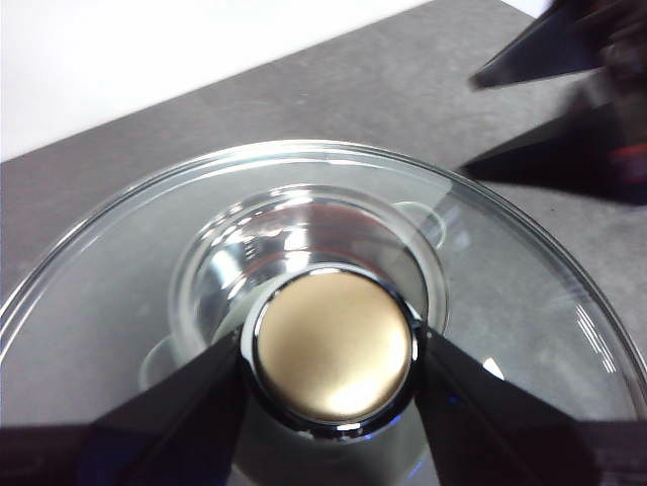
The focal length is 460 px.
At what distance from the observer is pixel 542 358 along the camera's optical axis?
507 mm

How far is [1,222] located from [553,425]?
0.72 m

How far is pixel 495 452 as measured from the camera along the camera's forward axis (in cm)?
8.3

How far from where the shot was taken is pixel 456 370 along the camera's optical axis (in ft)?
0.33

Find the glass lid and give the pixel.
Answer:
(505, 294)

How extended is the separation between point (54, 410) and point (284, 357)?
17.50 inches

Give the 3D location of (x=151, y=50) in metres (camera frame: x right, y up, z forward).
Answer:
(-0.270, 0.291, 0.694)

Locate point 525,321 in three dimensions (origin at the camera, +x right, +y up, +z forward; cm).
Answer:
(22.5, -9.0, 53.3)

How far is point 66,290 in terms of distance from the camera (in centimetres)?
17.4

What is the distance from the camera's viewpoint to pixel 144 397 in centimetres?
8.9

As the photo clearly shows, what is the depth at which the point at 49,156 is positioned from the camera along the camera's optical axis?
0.69 metres

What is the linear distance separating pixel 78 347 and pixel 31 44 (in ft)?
1.31

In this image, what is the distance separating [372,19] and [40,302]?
963 millimetres

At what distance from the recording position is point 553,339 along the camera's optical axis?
520 mm

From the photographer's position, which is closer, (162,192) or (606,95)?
(162,192)

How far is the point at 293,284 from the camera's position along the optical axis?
0.11m

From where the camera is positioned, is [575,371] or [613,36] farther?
[575,371]

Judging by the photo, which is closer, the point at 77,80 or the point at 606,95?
the point at 606,95
